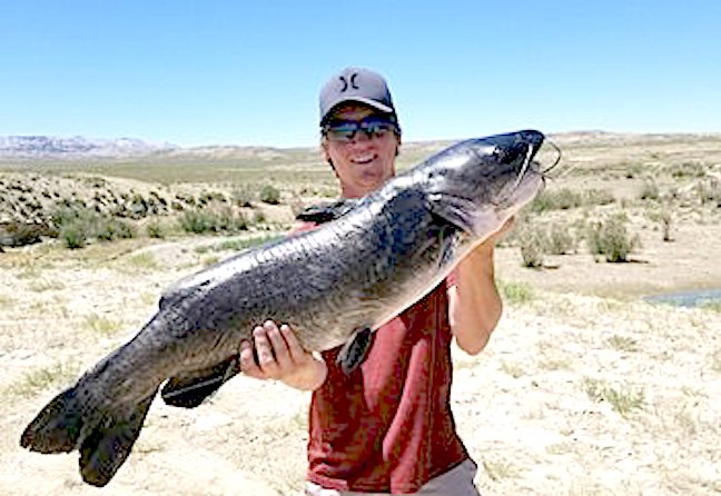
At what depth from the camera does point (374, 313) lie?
2502 millimetres

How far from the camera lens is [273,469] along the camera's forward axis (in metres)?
6.28

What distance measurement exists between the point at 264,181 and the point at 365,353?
68.0 meters

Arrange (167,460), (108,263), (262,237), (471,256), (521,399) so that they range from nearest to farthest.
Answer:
(471,256) → (167,460) → (521,399) → (108,263) → (262,237)

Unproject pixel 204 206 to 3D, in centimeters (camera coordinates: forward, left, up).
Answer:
(3791, 726, 194)

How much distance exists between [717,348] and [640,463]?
12.7 ft

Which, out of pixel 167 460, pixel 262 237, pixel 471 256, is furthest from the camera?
pixel 262 237

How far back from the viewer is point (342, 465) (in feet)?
9.18

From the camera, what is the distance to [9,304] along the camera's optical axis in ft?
41.9

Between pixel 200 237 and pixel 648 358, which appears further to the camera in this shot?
pixel 200 237

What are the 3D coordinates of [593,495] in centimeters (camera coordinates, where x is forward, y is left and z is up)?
(572, -163, -173)

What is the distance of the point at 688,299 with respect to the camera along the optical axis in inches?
651

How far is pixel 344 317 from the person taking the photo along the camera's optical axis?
252cm

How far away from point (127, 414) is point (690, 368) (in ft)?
24.2

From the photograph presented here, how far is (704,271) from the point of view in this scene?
19250 millimetres

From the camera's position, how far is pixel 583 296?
13906 mm

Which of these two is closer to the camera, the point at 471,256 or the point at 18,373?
the point at 471,256

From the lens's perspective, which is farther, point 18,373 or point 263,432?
point 18,373

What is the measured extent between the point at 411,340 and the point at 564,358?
6484mm

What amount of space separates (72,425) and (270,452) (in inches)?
167

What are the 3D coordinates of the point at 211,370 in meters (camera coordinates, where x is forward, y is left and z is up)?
(2.57, 0.47, -0.39)

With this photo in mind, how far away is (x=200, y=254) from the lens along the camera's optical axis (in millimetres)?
21844

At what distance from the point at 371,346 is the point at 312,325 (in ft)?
1.02
